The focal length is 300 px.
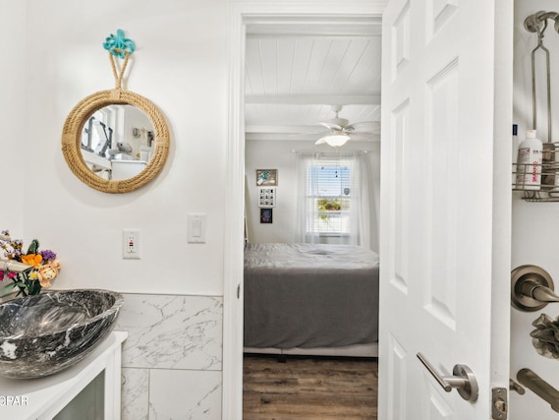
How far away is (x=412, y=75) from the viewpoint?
98cm

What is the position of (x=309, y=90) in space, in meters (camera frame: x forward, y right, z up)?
(3.36, 0.34, 1.33)

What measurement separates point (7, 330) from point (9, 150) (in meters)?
0.72

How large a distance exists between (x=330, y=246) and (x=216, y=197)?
3.33 m

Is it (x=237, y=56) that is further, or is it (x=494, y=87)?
(x=237, y=56)

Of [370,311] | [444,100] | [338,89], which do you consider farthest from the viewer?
[338,89]

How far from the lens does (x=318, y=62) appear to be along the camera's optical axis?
8.57 feet

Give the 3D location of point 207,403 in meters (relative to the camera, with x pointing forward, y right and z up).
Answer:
(1.26, -0.30, -0.82)

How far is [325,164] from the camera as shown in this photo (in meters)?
5.44

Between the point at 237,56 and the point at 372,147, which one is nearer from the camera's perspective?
the point at 237,56

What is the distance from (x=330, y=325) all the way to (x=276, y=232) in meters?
2.97

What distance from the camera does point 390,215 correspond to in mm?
1161

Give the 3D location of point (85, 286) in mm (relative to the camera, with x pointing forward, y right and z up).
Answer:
(1289, -846, -335)

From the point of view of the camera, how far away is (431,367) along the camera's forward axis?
2.28 feet

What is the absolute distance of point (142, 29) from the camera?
1286mm

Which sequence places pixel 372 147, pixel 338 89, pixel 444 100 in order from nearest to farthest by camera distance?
pixel 444 100 < pixel 338 89 < pixel 372 147

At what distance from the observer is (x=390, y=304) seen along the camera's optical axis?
3.80 ft

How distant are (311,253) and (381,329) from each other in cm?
245

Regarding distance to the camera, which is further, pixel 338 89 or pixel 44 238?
pixel 338 89

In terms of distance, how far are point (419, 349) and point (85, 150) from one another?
147 cm

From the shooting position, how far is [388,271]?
119 centimetres

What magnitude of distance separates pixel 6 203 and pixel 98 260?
430mm

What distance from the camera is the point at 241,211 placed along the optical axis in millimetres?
1334
